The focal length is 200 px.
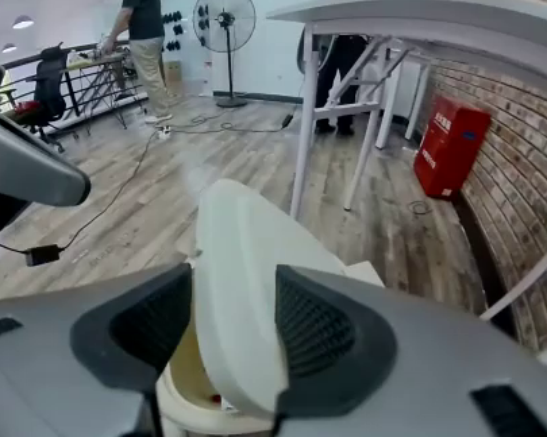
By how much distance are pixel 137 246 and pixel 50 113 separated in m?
1.855

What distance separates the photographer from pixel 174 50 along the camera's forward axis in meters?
3.561

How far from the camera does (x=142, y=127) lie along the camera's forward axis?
1.607 metres

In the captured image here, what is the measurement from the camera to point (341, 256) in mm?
796

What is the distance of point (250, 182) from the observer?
109.8 cm

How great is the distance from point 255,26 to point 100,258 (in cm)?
277.8

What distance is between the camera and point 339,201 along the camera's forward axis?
102.6 cm

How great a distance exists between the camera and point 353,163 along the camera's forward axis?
1.309m

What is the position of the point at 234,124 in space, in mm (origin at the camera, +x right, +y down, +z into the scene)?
(-348, -866, 1711)

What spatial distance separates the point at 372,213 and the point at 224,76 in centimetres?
261.3

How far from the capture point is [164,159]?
120.8 cm

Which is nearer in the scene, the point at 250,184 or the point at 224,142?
the point at 250,184

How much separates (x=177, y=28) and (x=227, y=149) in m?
4.823

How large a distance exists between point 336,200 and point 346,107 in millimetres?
547

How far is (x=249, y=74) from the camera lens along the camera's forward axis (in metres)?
2.215

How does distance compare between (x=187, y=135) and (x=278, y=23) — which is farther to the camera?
(x=278, y=23)

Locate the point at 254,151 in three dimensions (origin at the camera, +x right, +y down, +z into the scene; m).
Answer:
(-0.124, -0.462, 1.351)

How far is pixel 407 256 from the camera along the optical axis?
804 mm

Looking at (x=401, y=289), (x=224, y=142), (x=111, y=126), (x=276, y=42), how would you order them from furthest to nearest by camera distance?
(x=276, y=42)
(x=111, y=126)
(x=224, y=142)
(x=401, y=289)

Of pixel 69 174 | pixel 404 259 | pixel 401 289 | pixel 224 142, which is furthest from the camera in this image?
pixel 224 142

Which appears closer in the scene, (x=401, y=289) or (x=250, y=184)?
(x=401, y=289)

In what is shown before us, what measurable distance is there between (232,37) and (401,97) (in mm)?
2037

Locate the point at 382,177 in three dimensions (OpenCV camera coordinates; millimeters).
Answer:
(687, -228, 1211)
